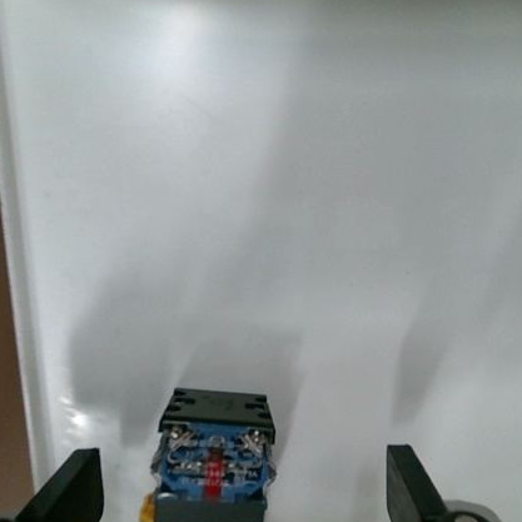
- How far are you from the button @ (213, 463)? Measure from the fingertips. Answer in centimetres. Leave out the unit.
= 1.9
